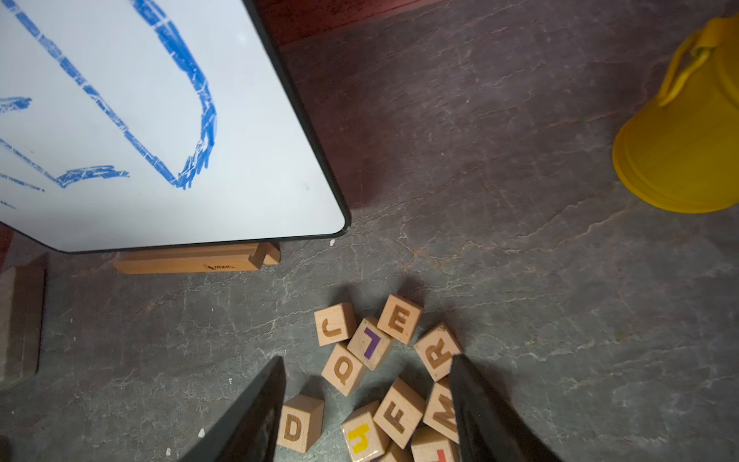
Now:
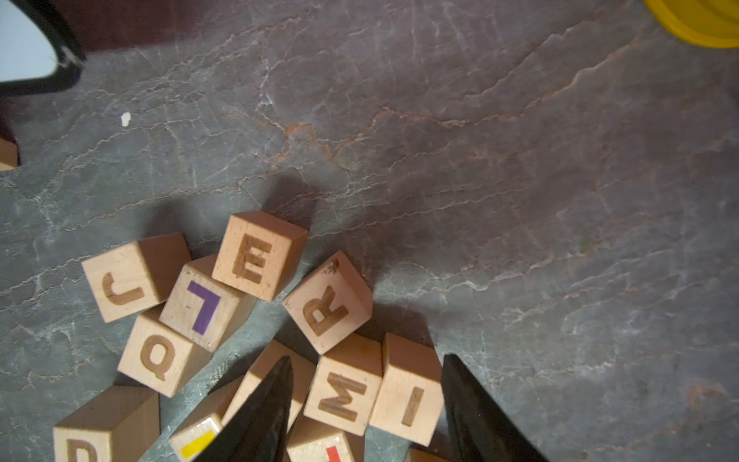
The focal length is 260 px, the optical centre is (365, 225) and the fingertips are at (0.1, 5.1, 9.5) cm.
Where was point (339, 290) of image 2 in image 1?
[447, 341]
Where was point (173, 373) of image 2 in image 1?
[350, 381]
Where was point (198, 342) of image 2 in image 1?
[365, 364]
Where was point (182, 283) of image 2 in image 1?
[361, 328]
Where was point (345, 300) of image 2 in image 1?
[450, 348]
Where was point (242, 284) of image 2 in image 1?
[392, 332]
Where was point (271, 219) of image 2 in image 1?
[405, 299]
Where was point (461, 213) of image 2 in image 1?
[521, 306]
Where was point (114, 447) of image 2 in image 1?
[310, 424]
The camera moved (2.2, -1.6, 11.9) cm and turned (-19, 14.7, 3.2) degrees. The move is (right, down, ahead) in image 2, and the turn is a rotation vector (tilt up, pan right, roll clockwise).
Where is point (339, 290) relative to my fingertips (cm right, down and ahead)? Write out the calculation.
In image 1: (447, 341)
Lens distortion: small, but non-square pixels can throw off triangulation
Depth ≈ 11.7 cm
Right of the camera ≈ -1.1 cm
Down from the camera ≈ 2.7 cm
From the fingertips = (right, down, depth) - fingertips = (-1.1, 2.7, 11.7) - (0.1, 5.1, 9.5) = (-1.2, -2.4, 2.2) cm
Between the fingers? no
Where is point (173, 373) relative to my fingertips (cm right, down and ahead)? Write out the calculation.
In image 1: (350, 381)
Lens distortion: small
With the camera's turn undone = (350, 381) rotated by (19, -14.7, -3.2) degrees = (292, 286)
Parallax in x = 292 - 173 = 119 px
Pixels from centre = 292 - 365 = -73 px
Depth = (focal length · move right - pixels from centre · move ahead) / parallax = (260 · 2.2 - (-73) · 11.9) / 119 = (572 - (-868.7)) / 119 = 1440.7 / 119 = 12.1 cm
Right of the camera ≈ -8.9 cm
Down from the camera ≈ 6.5 cm
From the fingertips = (right, down, depth) - fingertips = (-8.9, 6.5, 12.1) - (0.1, 5.1, 9.5) = (-9.0, 1.4, 2.6) cm
Between the fingers? no
